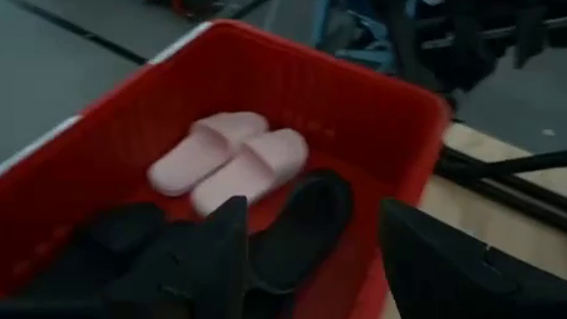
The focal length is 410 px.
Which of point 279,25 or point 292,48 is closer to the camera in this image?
point 292,48

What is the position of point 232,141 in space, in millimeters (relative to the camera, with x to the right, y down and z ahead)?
(-91, -33, 724)

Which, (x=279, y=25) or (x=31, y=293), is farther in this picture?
(x=279, y=25)

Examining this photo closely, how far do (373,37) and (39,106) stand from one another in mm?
1845

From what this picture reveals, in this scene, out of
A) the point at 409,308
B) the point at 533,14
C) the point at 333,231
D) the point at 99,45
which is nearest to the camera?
the point at 409,308

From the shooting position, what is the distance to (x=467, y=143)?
896mm

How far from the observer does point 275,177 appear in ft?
2.29

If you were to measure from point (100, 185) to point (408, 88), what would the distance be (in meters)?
0.49

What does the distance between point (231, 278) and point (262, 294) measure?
51.0 centimetres

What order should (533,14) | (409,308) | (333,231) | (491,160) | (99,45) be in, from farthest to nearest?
(99,45)
(491,160)
(333,231)
(533,14)
(409,308)

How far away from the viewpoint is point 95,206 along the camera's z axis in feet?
2.04

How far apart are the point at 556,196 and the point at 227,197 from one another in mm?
640

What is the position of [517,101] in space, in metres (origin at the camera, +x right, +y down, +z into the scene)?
(1.503, -0.376, 2.602)

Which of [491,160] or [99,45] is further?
[99,45]

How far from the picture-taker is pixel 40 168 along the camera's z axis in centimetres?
49.7

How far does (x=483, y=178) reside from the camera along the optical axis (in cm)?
81.4

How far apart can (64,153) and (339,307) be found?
0.44m

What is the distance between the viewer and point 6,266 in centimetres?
51.4

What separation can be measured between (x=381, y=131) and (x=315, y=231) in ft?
0.69

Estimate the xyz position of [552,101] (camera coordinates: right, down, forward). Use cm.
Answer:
(176.7, -38.4, 265.7)

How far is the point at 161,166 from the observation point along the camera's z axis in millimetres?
702

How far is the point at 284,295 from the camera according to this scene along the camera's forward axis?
57.0 centimetres

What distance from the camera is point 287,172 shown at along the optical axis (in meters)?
0.72
